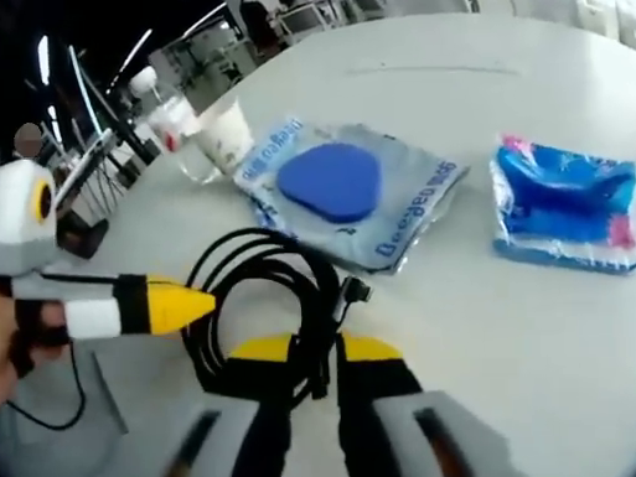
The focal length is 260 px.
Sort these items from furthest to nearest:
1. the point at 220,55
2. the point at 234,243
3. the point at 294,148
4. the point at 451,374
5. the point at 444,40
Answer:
the point at 220,55 → the point at 444,40 → the point at 294,148 → the point at 234,243 → the point at 451,374

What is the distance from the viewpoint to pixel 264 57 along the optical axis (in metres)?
2.867

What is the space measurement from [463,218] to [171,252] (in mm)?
289

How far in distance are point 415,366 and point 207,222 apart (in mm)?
245

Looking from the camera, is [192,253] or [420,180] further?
[192,253]

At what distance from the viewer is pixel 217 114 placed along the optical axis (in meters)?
0.269

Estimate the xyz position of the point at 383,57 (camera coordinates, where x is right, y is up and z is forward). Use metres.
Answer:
(0.128, 0.338, 0.391)

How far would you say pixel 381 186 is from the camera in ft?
0.632

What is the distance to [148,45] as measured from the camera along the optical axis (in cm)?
323.1

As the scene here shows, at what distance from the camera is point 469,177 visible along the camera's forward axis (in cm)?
17.3

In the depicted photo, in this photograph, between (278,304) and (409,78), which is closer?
(278,304)

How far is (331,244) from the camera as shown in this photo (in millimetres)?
179

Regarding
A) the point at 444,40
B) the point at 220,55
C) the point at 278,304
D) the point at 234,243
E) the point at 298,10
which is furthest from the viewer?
the point at 220,55

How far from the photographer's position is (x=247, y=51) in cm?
306.5

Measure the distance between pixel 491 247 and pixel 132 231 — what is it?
1.543ft

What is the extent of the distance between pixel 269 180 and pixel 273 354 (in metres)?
0.197

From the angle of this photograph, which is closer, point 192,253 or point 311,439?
point 311,439

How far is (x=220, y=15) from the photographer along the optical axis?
343.1cm

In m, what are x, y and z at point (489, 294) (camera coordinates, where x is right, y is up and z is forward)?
(0.098, -0.034, 0.124)

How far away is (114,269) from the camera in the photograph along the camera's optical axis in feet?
1.001

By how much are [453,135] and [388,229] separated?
126 millimetres

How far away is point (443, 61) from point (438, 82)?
9.4 cm

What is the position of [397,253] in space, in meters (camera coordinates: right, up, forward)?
(0.045, -0.009, 0.142)
